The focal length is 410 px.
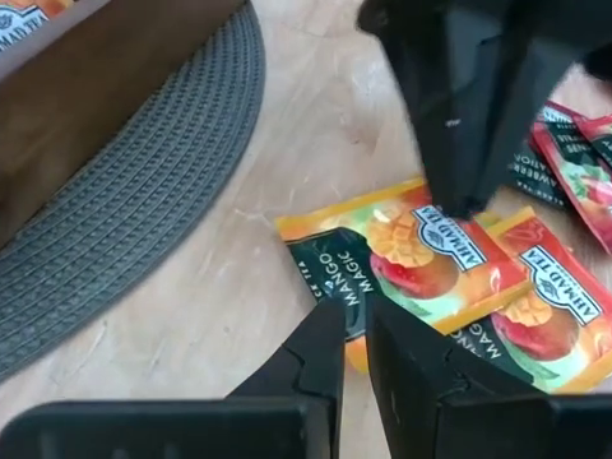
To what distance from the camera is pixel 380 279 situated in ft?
0.494

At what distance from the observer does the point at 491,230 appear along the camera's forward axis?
165 millimetres

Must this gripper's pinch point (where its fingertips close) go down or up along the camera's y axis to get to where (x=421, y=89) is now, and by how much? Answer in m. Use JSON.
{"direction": "up", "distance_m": 0.062}

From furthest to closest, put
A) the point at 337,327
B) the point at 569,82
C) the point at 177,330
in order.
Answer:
the point at 569,82 → the point at 177,330 → the point at 337,327

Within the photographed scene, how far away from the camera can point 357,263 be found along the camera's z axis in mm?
154

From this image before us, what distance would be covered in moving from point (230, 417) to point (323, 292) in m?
0.114

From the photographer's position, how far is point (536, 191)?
18.8 centimetres

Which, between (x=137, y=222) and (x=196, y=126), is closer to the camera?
(x=137, y=222)

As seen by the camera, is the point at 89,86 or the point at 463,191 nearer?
the point at 463,191

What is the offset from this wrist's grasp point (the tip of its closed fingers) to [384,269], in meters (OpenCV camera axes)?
(0.017, -0.006, 0.044)

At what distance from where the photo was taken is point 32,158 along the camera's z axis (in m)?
0.139

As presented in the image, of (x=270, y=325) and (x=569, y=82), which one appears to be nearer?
(x=270, y=325)

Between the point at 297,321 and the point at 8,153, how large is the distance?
0.107 metres

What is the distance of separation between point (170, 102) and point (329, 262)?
0.104 metres

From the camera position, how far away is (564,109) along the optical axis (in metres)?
0.223

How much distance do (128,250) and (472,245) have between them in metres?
0.128

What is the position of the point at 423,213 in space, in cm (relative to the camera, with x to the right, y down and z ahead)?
(4.8, -0.6, 16.6)

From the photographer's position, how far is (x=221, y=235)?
0.518 ft

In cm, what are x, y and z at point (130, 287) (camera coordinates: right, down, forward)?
(-6.0, 2.0, 14.2)

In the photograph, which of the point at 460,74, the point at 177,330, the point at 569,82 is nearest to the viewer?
the point at 460,74

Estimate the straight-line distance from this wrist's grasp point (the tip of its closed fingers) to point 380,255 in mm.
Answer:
51

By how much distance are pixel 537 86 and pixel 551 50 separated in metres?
0.010

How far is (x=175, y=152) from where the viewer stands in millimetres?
174

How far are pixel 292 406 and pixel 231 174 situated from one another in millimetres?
147

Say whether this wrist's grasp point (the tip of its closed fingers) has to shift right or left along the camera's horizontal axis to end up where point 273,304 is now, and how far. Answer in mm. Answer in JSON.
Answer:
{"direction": "left", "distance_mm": 24}

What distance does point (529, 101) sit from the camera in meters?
0.117

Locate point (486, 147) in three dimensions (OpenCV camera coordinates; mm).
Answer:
(52, -23, 117)
